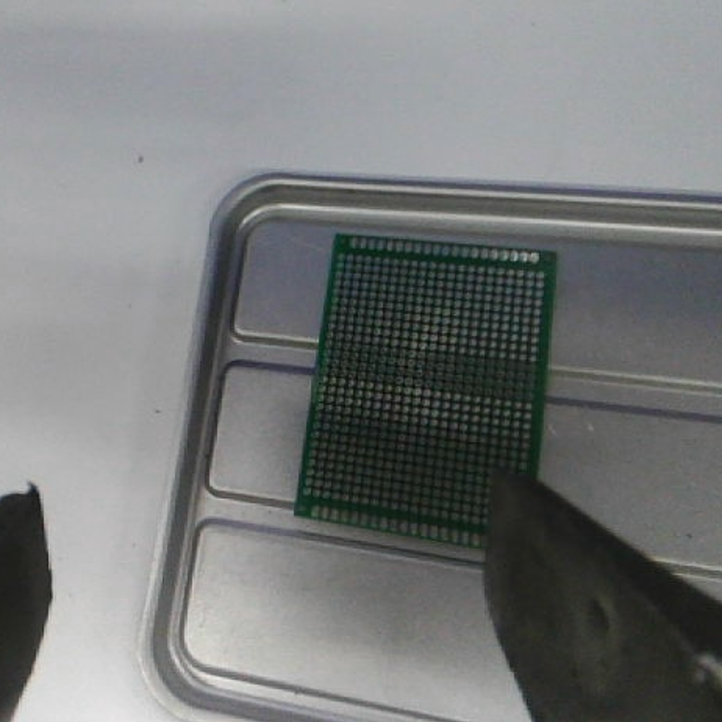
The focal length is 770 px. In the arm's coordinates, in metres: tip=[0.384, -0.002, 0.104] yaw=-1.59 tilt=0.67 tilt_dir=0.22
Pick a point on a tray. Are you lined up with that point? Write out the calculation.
Tray: at (285, 618)
Where the gripper would land, going straight down: (334, 549)
Gap right in the picture ≈ -0.014 m
Gap up in the picture ≈ -0.017 m
Picture right, in the arm's axes = (cos(yaw), sin(yaw)) = (cos(-1.59), sin(-1.59)) = (-0.019, -1.000)
Picture up, in the arm's axes = (-sin(yaw), cos(yaw)) = (1.000, -0.019)
Move = gap right · picture right + gap up · picture up = -0.014 · (-0.019, -1.000) + (-0.017) · (1.000, -0.019) = (-0.017, 0.014) m
New position = tip + move = (0.384, -0.002) + (-0.017, 0.014) = (0.367, 0.012) m
Distance to move = √((-0.017)² + 0.014²) = 0.022 m
Lined up (within 0.02 m)? 0.022 ≥ 0.02, so no
